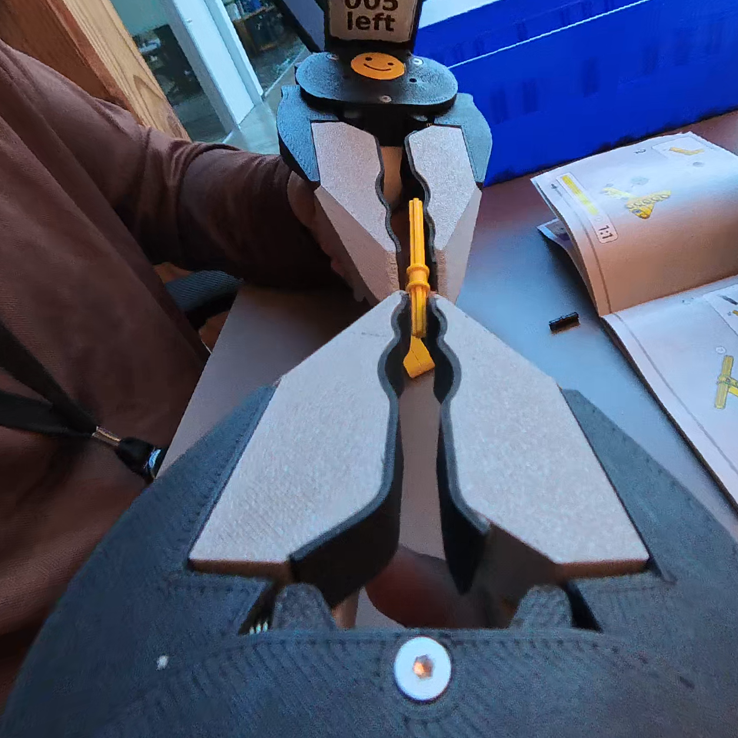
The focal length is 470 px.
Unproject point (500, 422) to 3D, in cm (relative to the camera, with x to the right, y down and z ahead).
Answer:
(2.5, 1.0, 8.6)

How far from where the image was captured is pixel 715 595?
0.058m

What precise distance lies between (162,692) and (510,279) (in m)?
0.287

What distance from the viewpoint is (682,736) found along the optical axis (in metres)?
0.044

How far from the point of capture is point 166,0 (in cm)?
385.8

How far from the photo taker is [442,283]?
0.157m

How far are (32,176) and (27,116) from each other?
1.97 inches

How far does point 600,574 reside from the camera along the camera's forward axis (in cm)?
6.2

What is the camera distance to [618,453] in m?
0.078

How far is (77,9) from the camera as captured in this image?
835 millimetres

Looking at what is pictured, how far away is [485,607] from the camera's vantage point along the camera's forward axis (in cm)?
17.1

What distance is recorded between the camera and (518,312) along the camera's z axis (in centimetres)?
27.4

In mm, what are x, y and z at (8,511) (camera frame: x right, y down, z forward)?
(-176, 69, 263)

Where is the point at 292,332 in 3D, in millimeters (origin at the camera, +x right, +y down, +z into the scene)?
(-50, -28, 342)

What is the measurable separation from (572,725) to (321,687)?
0.082 feet
